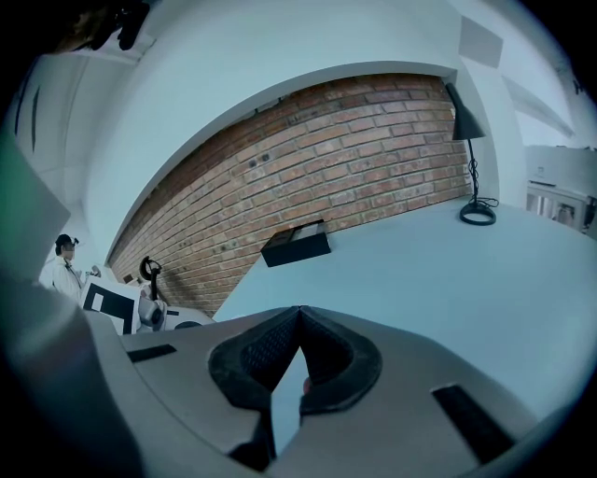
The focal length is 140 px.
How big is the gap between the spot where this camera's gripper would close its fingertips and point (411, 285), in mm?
271

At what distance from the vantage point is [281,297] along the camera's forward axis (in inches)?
14.07

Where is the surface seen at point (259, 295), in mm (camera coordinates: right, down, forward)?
(-127, 176, 393)

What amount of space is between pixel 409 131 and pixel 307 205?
61.2cm

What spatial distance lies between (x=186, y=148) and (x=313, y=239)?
77.7 centimetres

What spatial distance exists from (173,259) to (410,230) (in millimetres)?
1546

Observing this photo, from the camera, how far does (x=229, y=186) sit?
66.4 centimetres

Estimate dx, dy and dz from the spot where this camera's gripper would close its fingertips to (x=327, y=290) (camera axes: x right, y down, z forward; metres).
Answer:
(0.068, 0.077, 0.217)

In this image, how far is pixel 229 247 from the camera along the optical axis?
2.592 ft

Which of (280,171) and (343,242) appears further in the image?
(280,171)

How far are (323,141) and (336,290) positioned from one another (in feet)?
1.938

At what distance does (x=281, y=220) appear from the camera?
2.274 ft

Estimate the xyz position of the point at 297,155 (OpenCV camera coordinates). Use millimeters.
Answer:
(-23, -364, 580)

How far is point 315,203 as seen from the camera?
0.642 m

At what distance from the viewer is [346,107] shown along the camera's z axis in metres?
0.476

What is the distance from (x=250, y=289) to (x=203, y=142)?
2.611 feet

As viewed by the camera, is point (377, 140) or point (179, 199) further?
point (179, 199)

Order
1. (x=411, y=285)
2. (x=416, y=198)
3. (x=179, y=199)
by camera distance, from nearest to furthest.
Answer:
(x=411, y=285)
(x=416, y=198)
(x=179, y=199)

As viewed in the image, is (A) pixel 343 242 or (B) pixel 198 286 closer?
(A) pixel 343 242

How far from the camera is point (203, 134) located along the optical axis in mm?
498

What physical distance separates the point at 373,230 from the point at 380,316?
0.400m

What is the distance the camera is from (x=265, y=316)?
0.091 meters

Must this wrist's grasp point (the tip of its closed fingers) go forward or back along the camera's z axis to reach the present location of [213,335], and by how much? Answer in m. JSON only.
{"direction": "back", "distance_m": 0.057}

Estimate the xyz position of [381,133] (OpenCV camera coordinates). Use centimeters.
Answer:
(35.3, -45.5, 49.4)

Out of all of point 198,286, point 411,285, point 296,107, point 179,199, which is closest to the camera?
point 411,285

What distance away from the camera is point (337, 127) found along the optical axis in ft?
1.691

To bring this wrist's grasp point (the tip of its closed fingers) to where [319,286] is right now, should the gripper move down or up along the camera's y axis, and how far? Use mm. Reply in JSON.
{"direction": "down", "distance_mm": 75}
